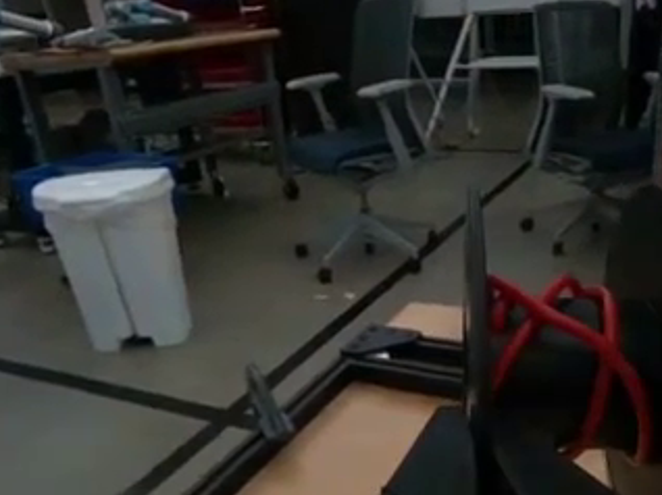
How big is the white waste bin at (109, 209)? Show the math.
Physical span ≈ 61.4 cm
Edge pixels: (100, 171), (122, 342)
Apparent span = √((122 - 100)² + (342 - 171)²) = 172 px
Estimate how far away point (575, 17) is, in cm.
304.7
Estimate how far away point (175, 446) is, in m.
1.907
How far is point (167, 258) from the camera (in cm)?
238.0
